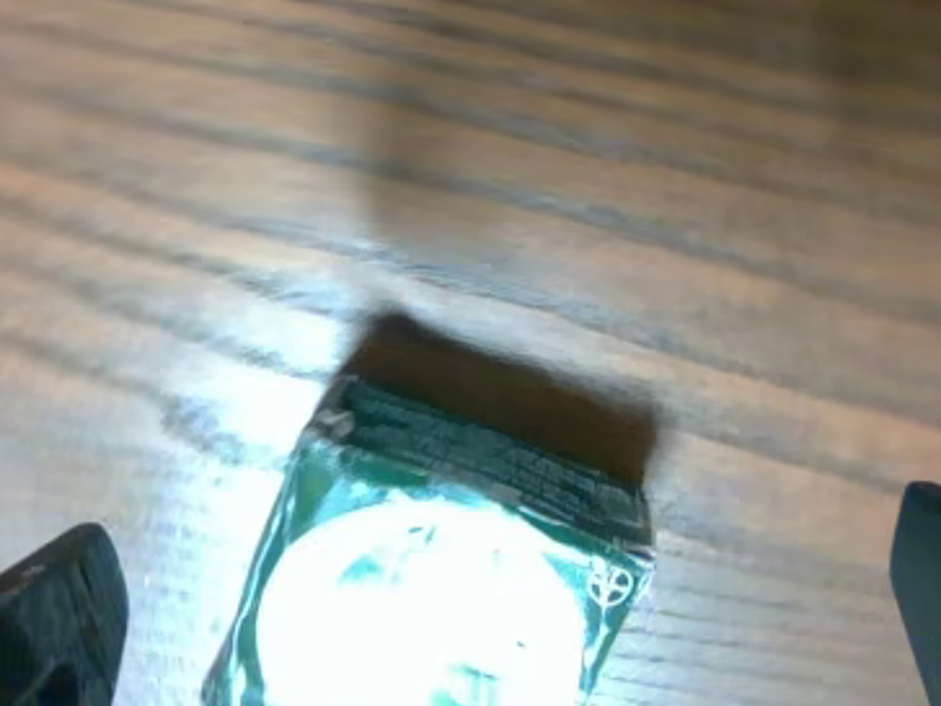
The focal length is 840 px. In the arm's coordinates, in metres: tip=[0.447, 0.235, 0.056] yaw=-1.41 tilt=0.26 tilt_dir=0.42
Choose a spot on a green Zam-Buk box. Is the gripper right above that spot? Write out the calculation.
Green Zam-Buk box: pixel (453, 567)
Going straight down, the gripper lands at: (507, 398)
Error right in the image ≈ -0.007 m
Error up in the image ≈ -0.020 m
Image right, in the arm's axes = (cos(yaw), sin(yaw)) = (cos(-1.41), sin(-1.41)) = (0.160, -0.987)
Image up, in the arm's axes = (-sin(yaw), cos(yaw)) = (0.987, 0.160)
Move = error right * image right + error up * image up = -0.007 * (0.160, -0.987) + (-0.020) * (0.987, 0.160) = (-0.021, 0.004) m
New position = tip + move = (0.447, 0.235) + (-0.021, 0.004) = (0.426, 0.239) m
Length of the move = sqrt((-0.021)^2 + 0.004^2) = 0.021 m
Lined up (within 0.02 m)? 0.021 >= 0.02, so no
